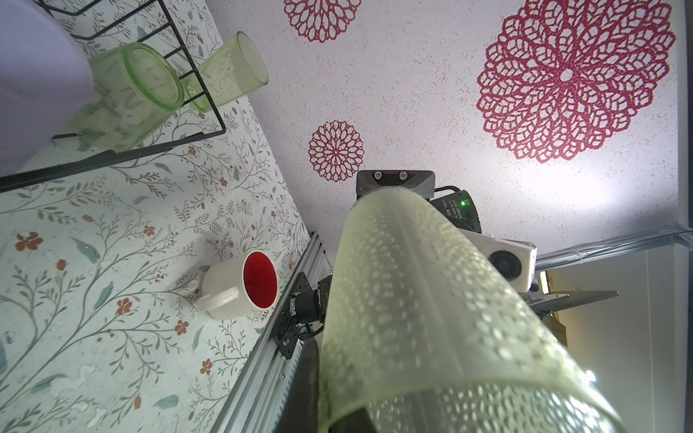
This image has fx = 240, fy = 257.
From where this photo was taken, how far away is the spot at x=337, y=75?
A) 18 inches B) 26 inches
B)
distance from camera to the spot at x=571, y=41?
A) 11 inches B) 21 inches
B)
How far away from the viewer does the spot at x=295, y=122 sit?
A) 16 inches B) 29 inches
B)
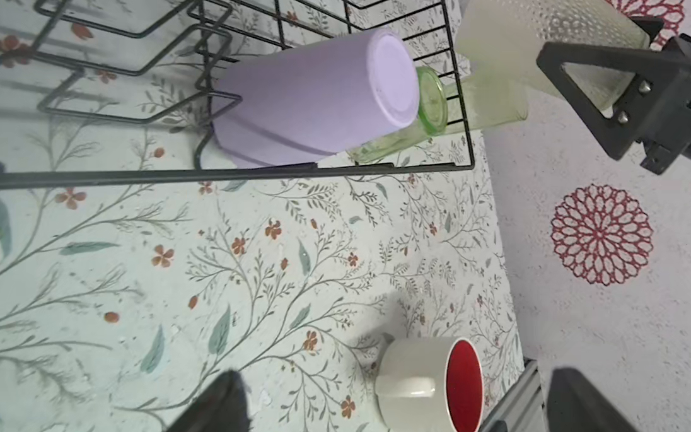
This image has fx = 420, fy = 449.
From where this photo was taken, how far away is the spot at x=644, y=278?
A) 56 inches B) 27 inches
B)
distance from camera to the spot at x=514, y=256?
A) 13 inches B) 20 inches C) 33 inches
C)
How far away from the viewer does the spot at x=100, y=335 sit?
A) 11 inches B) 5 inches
A)
